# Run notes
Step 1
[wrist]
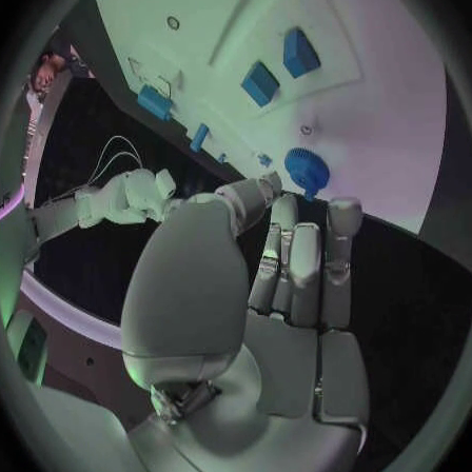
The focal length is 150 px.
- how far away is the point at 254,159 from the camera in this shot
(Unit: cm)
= 24.0
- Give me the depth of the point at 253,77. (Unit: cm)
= 7.2
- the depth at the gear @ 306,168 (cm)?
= 14.3
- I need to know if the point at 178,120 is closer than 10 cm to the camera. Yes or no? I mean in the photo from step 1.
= no
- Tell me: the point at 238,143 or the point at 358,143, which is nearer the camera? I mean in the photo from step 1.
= point at 358,143
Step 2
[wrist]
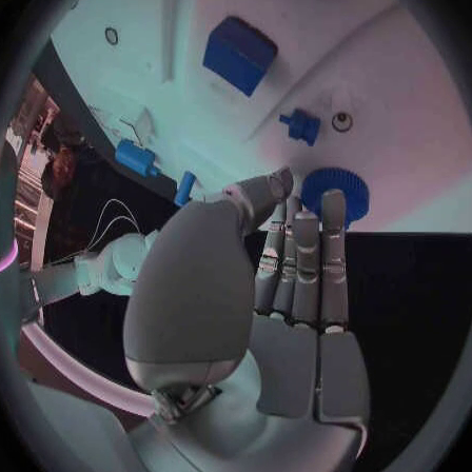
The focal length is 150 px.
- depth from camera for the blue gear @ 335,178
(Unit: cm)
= 8.2
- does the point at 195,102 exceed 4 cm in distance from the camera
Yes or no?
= yes
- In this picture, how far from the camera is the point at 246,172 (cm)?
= 13.9
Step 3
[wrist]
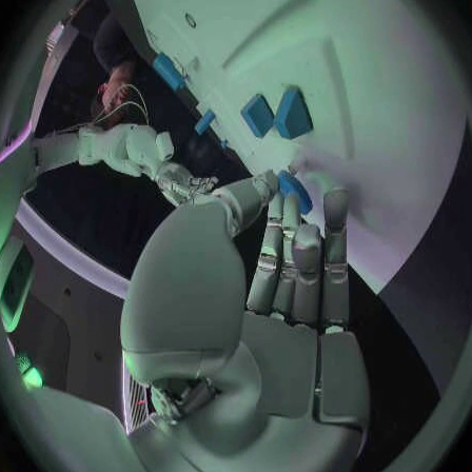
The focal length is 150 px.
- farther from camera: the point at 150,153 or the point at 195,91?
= point at 150,153
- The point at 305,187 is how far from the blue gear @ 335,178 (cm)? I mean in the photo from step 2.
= 2.9
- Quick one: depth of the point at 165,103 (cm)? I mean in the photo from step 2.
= 8.9
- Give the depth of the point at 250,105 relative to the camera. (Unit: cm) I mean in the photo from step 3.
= 8.3
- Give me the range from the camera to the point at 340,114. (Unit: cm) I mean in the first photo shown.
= 7.3
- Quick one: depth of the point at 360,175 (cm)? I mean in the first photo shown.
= 10.6
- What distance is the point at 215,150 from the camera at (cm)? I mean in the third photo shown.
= 59.0
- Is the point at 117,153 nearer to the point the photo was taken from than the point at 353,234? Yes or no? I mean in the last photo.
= no
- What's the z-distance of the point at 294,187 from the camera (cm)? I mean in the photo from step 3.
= 15.5
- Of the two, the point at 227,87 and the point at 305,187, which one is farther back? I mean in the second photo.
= point at 305,187
